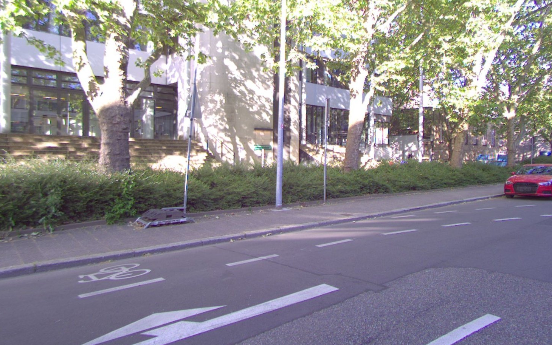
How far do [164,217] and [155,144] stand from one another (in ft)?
31.3

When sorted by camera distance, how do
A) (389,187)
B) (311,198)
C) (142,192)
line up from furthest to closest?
1. (389,187)
2. (311,198)
3. (142,192)

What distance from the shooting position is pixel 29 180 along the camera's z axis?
6.98 metres

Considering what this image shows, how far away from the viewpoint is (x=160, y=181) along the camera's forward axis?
29.6 ft

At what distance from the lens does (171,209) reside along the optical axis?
813 centimetres

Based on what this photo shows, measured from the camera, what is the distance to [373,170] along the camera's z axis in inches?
571

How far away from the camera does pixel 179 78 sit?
20.4 metres

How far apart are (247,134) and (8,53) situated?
1075cm

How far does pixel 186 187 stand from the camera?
9.12 m

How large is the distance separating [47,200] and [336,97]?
27298 millimetres

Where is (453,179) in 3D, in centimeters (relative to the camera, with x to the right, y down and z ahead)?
(848, 30, 1808)

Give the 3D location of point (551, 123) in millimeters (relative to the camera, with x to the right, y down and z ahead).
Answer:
(22344, -3840, 30657)

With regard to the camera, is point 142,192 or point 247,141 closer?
point 142,192

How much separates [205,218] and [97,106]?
3.47 m

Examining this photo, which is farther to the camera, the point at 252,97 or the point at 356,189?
the point at 252,97

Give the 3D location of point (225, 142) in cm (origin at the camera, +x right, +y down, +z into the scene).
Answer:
(-259, -150, 1910)

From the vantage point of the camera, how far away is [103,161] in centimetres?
844

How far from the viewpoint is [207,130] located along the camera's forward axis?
18274mm

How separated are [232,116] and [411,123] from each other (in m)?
28.9

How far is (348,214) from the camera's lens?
1006cm

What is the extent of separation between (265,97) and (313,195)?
10137 millimetres

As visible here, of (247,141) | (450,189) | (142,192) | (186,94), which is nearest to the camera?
(142,192)

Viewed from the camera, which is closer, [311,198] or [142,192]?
[142,192]
